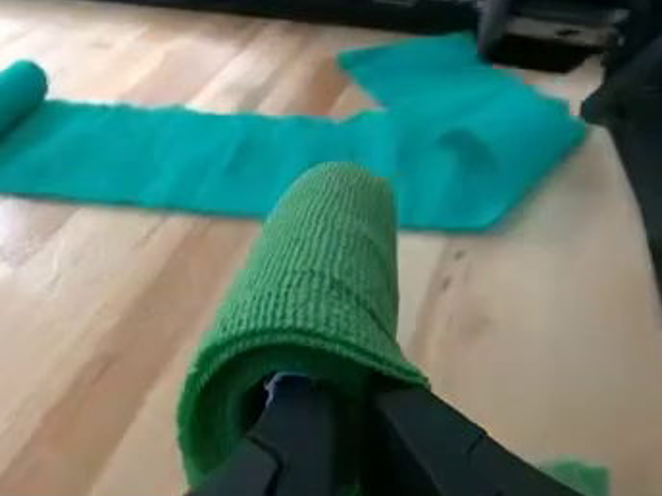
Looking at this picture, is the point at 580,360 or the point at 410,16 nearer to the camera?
the point at 580,360

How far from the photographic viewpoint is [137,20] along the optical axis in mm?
503

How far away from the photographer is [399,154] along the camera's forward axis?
1.097ft

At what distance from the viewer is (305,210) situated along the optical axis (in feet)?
0.440

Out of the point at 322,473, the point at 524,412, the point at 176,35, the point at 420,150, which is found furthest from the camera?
the point at 176,35

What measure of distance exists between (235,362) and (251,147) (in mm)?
256

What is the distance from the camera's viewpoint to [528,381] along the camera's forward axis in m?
0.223

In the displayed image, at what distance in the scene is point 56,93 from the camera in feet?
1.297

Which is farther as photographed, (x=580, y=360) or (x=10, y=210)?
(x=10, y=210)

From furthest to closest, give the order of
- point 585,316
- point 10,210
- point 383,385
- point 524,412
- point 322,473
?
point 10,210 → point 585,316 → point 524,412 → point 383,385 → point 322,473

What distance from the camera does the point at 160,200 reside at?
0.300 meters

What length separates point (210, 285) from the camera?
256 millimetres

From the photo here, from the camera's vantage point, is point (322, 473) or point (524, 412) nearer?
point (322, 473)

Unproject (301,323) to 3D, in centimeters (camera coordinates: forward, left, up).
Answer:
(9.3, 0.5, -1.1)

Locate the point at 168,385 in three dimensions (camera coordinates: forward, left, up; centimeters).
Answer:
(21.4, 5.8, -4.9)

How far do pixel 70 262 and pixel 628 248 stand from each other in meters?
0.246

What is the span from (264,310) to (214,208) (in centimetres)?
20.6

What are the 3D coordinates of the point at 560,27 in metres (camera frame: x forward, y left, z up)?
(0.167, -0.058, 0.056)

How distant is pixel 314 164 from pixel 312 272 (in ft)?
0.737

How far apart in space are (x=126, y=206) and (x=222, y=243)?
58 millimetres

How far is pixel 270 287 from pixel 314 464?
43mm

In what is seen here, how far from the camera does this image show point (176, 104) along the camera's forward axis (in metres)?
0.383

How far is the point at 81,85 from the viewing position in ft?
1.325
